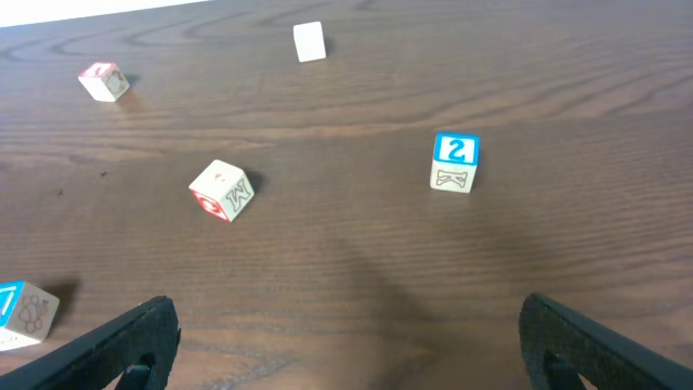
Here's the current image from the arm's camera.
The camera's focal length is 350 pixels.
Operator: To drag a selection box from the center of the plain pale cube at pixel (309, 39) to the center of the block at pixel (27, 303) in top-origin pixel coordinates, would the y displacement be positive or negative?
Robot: positive
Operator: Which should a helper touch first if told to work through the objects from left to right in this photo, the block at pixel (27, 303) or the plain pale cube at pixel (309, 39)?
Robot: the block
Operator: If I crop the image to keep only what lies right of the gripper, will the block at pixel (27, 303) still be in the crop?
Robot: no
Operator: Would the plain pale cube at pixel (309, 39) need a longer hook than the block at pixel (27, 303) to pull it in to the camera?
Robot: yes
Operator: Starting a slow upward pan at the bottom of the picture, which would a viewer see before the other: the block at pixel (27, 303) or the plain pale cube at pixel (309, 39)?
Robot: the block
